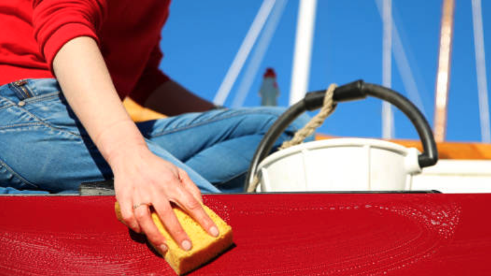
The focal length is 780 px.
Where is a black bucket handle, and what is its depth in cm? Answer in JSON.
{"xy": [346, 96], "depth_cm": 141.5}
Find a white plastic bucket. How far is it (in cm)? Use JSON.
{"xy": [340, 166], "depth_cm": 130.8}
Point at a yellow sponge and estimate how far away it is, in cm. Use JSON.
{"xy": [197, 239], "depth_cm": 97.0}
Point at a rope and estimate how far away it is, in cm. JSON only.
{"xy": [308, 127], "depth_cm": 141.2}
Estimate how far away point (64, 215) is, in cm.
104.0
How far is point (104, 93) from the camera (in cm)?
113.1
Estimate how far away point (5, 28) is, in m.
1.385
